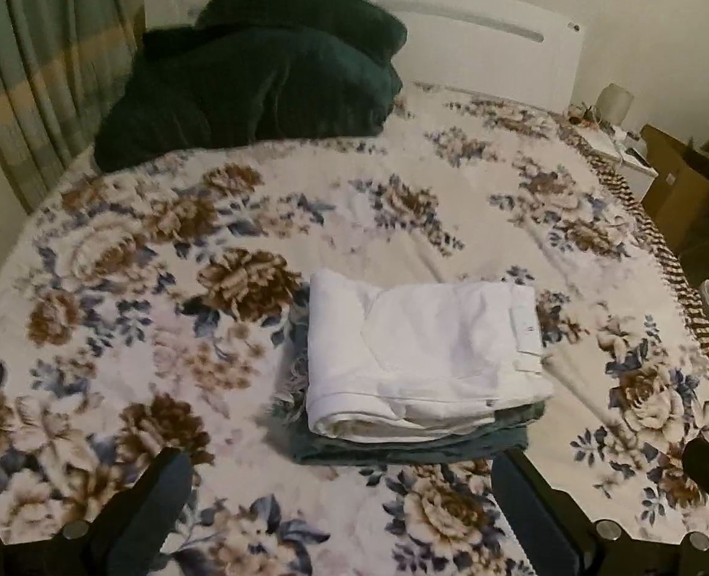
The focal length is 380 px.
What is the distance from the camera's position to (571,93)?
132.1cm

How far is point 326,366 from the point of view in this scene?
1.283 feet

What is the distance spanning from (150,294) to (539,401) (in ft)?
1.944

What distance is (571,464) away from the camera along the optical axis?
43.7 centimetres

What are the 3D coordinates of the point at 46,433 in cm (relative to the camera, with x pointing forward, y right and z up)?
(37.0, -44.0, -19.1)

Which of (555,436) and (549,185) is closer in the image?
(555,436)

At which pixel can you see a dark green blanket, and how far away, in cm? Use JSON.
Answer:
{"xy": [256, 90], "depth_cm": 82.9}

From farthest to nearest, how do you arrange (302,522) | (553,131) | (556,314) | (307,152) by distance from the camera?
(553,131), (307,152), (556,314), (302,522)

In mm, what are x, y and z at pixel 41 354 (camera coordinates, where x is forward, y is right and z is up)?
(443, -502, -89)

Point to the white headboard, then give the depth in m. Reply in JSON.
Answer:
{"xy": [489, 41], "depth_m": 1.177}

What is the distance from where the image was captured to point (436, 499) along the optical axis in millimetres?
402

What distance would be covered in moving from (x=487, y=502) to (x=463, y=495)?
0.119 ft

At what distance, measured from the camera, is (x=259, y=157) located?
823 mm

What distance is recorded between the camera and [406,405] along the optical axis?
1.214 feet

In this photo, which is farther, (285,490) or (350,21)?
(350,21)

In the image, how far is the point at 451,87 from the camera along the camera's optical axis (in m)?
1.330

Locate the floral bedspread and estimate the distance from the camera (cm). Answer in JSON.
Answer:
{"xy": [213, 354], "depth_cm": 49.3}

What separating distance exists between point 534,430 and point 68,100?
56.34 inches

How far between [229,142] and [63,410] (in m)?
0.708

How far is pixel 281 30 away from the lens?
0.877 m
